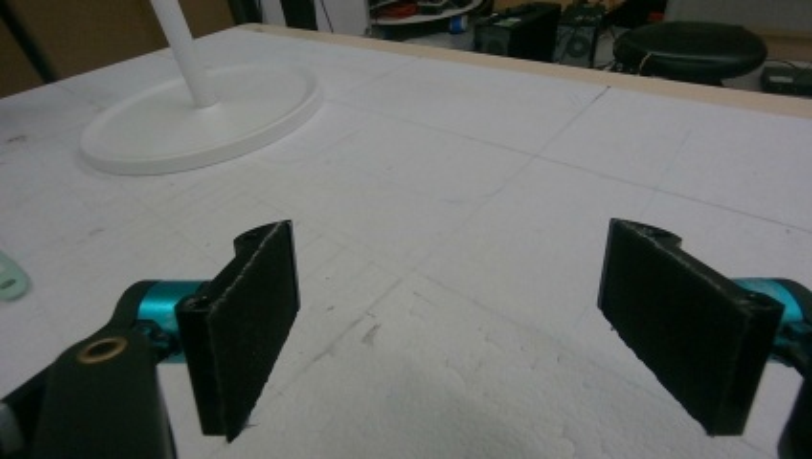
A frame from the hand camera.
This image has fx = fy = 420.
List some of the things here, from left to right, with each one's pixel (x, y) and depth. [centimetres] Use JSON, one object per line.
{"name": "white round stand", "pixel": [156, 131], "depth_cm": 33.8}
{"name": "blue cylindrical object", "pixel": [458, 25], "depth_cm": 259.4}
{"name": "black computer tower", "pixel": [527, 31], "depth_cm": 154.1}
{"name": "black computer tower", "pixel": [579, 23], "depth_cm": 148.4}
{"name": "black round stool", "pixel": [673, 50], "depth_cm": 92.1}

